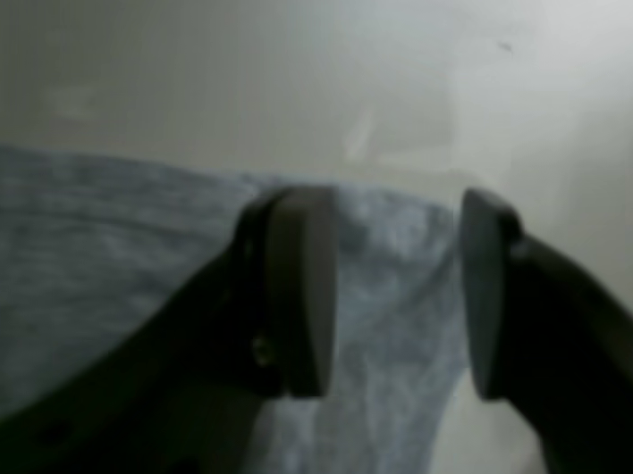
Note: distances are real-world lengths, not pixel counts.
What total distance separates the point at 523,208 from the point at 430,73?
6.5cm

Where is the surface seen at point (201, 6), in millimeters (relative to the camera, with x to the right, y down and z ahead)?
(-37, -78, 178)

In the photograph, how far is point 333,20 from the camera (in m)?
0.183

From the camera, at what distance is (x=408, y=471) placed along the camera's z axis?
0.186 metres

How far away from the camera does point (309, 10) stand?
18.2 centimetres

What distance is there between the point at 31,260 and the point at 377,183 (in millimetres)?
116

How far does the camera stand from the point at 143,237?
0.168m

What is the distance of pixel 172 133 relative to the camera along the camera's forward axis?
177 mm

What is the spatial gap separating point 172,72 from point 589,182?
16.8cm

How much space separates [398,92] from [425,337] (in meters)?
0.092

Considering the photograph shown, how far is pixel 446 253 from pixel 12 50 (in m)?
0.152

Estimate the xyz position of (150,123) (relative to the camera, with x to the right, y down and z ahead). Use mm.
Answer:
(-54, -37, 177)

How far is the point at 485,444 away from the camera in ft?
0.636

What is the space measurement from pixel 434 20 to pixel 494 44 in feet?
0.085

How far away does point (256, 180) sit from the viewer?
7.05 inches

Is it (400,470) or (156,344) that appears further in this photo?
(400,470)

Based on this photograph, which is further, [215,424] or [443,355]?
[443,355]

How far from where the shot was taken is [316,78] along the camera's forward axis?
18.2 centimetres

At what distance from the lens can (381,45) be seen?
0.184 metres

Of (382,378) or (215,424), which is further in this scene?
(382,378)

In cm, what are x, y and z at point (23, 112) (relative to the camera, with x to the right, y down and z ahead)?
(-9.0, -3.9, 17.3)
